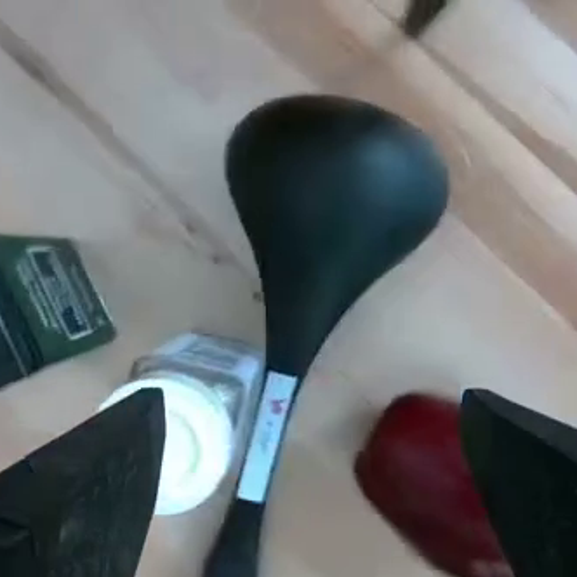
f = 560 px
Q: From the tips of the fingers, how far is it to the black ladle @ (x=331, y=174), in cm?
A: 13.4 centimeters
